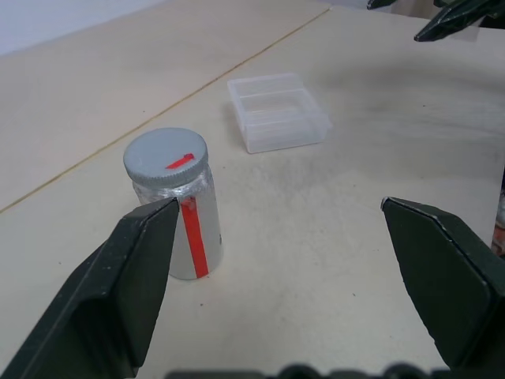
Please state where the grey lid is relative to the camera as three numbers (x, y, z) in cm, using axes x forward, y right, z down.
[17.8, -5.4, -2.4]
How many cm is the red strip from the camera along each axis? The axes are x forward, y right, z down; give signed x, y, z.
[18.8, -4.0, 0.9]
